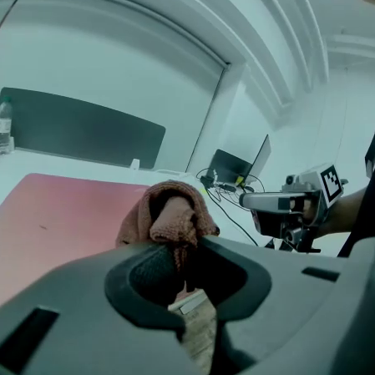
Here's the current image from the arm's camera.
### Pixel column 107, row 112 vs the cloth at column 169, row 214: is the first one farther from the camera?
yes

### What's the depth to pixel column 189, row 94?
~79.2 cm

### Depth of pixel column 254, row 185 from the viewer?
~144.7 cm

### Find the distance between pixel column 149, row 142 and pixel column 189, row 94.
~55.9 cm

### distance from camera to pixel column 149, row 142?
~57.3 cm

